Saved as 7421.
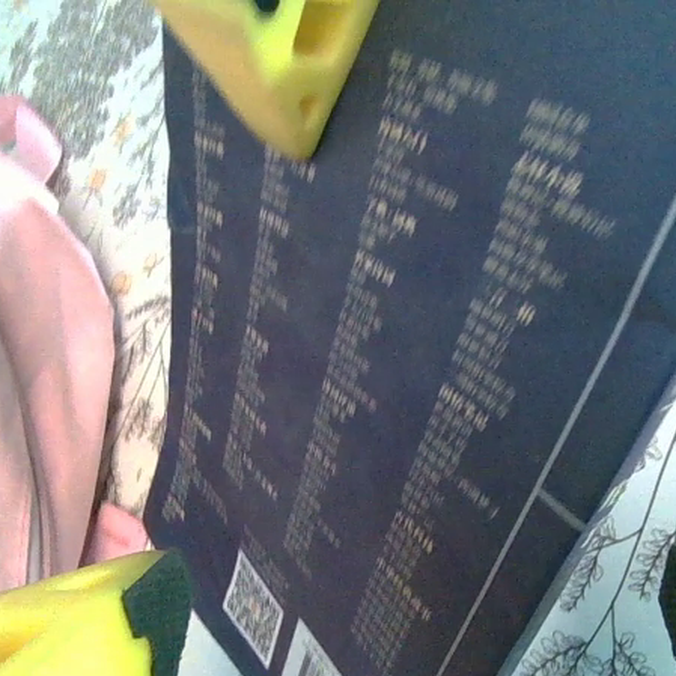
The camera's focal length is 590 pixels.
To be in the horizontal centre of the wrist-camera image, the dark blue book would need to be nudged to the left.
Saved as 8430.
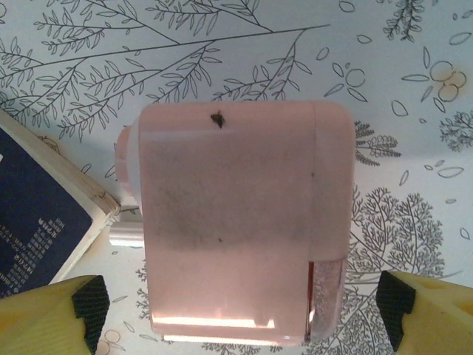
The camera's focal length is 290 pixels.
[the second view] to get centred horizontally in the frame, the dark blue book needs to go right.
